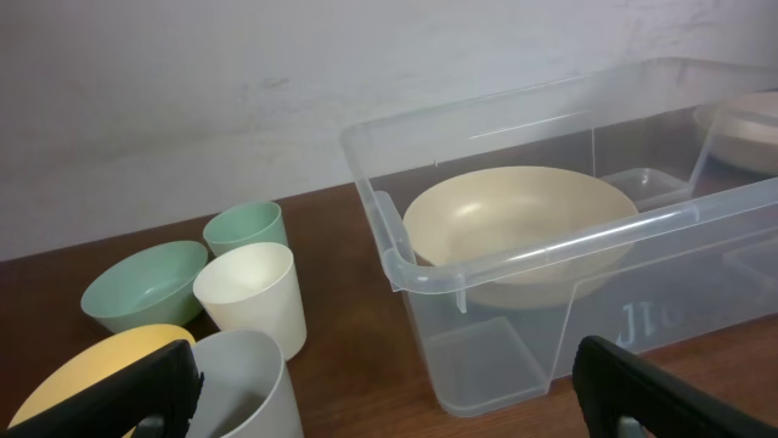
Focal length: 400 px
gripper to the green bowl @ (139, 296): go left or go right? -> With respect to the fingers, the green bowl @ (139, 296) is located on the left.
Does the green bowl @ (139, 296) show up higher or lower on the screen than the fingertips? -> The green bowl @ (139, 296) is higher in the frame.
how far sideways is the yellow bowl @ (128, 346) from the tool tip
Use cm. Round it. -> The TCP must translate sideways to align with the yellow bowl @ (128, 346), by 21 centimetres to the left.
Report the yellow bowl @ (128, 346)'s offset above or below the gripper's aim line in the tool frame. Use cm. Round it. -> The up/down offset of the yellow bowl @ (128, 346) from the tool axis, in gripper coordinates, is 16 centimetres down.
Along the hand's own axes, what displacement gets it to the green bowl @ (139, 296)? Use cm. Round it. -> Measured from the fingertips in the tool frame, the green bowl @ (139, 296) lies 28 centimetres to the left, 19 centimetres down and 28 centimetres forward.
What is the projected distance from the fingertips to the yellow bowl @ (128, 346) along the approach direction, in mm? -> Only counting the approach direction, the yellow bowl @ (128, 346) is forward of the fingertip plane by 167 millimetres.
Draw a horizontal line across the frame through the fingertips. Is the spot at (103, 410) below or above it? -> In the frame, the spot at (103, 410) is below the fingertips.
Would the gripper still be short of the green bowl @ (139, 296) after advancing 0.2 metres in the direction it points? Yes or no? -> yes
